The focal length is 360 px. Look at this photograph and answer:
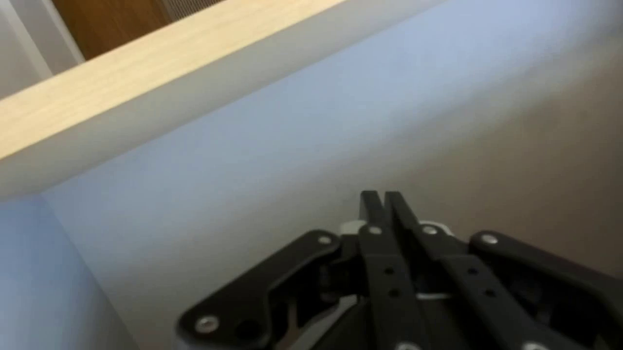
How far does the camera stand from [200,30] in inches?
6.81

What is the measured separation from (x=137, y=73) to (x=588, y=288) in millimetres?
193

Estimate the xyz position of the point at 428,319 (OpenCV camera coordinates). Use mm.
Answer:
(28, 35, 87)

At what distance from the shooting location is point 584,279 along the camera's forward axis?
10.1 cm

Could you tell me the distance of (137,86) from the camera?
0.173 meters

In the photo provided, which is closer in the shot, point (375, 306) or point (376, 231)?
point (375, 306)

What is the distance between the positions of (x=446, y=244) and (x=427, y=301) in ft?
0.102

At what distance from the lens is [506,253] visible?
0.114m

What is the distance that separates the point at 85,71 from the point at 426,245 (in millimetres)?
169

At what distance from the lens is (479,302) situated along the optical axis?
0.276ft

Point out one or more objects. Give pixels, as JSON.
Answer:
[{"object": "top drawer", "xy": [244, 170]}]

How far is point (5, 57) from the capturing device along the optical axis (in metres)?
0.535

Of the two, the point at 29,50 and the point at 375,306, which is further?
the point at 29,50

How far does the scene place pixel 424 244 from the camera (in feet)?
0.392

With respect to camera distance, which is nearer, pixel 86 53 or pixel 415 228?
pixel 415 228

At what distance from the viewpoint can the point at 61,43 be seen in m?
0.744

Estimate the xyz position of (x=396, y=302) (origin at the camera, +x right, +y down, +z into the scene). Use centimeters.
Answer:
(1.9, 3.0, 8.4)
